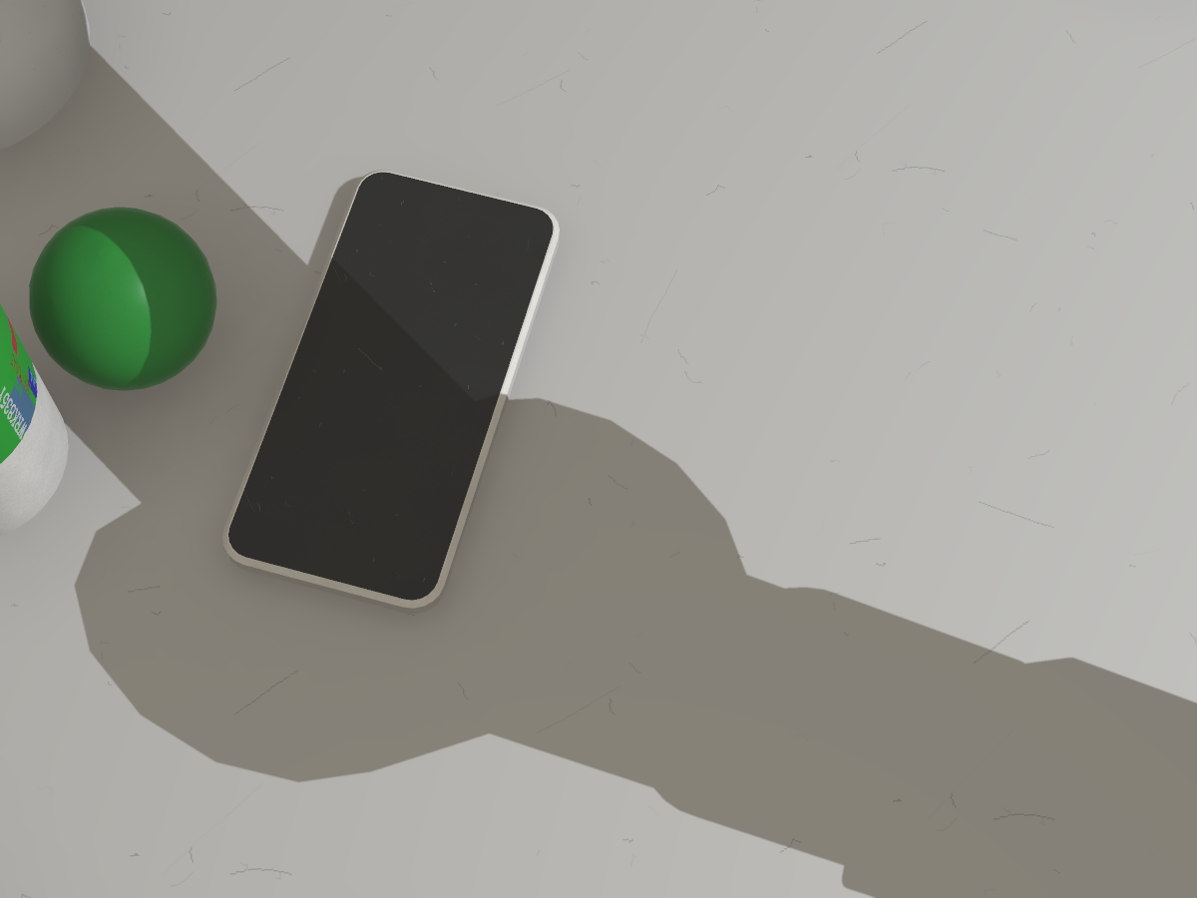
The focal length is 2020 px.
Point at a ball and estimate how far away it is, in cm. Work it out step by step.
Pixel: (123, 298)
Endpoints: (56, 232), (188, 364)
Size in the image = sqrt((188 - 56)**2 + (364 - 232)**2) = 187 px
Actual size ~ 5.5 cm
Depth = focal length * actual size / size in the image = 2020 * 5.5 / 187 = 59.4 cm
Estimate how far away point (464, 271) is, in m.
0.653
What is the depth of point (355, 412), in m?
0.632
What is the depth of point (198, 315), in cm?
61.3
